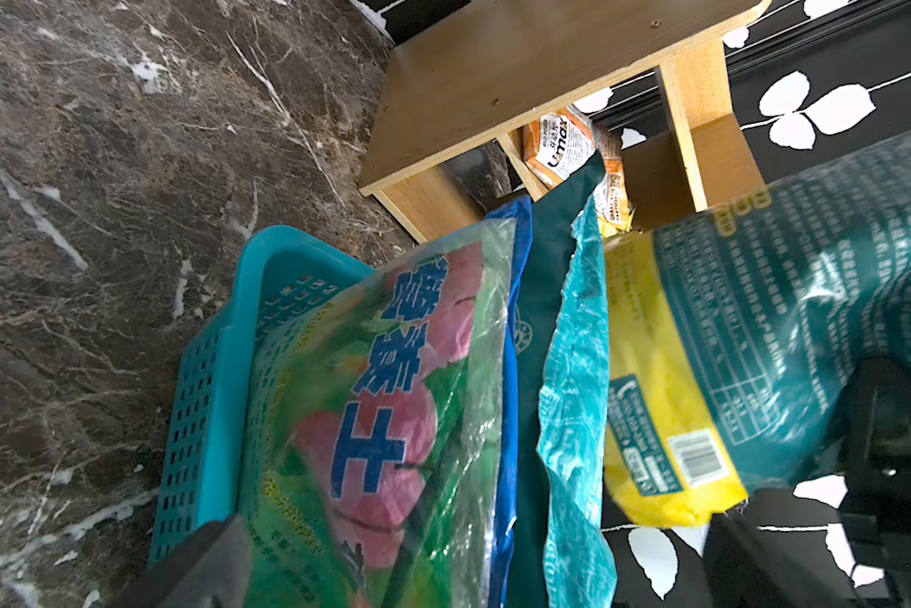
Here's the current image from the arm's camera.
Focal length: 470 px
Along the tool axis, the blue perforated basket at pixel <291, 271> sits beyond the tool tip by 17.0 cm.
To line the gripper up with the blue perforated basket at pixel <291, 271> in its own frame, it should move 10.3 cm left and 2.9 cm down.
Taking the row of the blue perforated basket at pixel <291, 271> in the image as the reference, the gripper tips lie below it.
